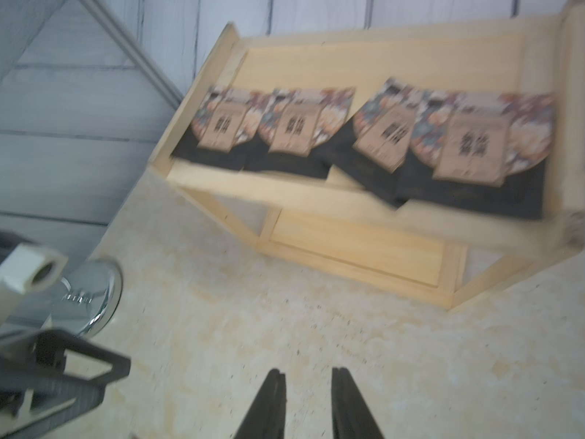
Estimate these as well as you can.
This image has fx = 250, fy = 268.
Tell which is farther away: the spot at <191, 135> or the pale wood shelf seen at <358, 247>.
pale wood shelf seen at <358, 247>
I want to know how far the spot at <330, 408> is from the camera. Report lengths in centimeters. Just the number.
30.1
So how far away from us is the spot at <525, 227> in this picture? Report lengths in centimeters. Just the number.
12.8
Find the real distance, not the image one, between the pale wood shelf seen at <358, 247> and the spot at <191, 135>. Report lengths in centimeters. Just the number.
24.7
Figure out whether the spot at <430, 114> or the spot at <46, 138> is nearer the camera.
spot at <430, 114>
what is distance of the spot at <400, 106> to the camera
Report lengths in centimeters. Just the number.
18.7
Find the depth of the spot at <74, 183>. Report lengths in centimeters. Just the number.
56.2
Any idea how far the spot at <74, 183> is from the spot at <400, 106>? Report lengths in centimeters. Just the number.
66.0
